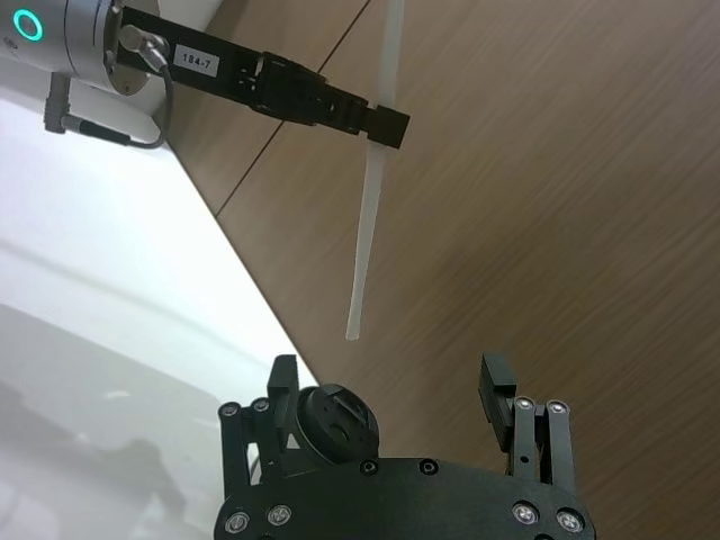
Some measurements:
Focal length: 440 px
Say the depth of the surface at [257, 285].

68.9 cm

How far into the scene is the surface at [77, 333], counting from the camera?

39.5 cm

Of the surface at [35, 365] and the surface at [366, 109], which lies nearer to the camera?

The surface at [366, 109]

